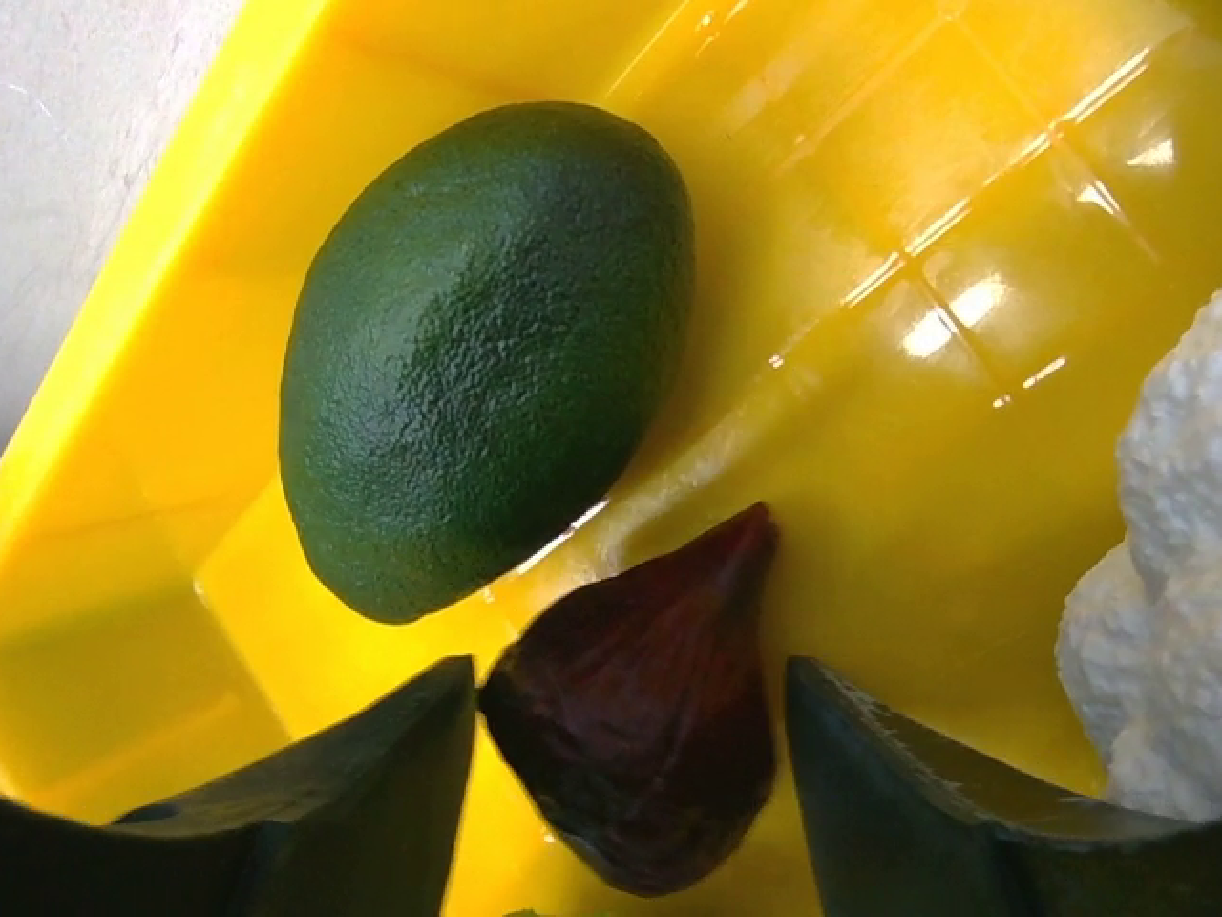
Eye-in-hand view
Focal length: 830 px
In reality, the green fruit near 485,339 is 5 cm wide.
